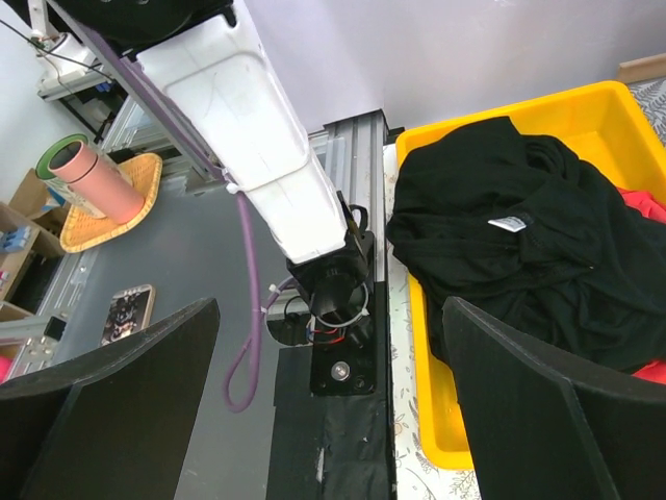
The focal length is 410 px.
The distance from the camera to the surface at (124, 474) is 8 cm.
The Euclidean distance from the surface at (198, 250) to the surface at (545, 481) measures 60 cm.
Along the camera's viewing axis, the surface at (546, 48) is 53 cm out.
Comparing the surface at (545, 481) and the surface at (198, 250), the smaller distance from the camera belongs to the surface at (545, 481).
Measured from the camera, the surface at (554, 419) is 7 cm away.
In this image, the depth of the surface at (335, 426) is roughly 41 cm.
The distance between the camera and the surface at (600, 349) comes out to 29 cm.
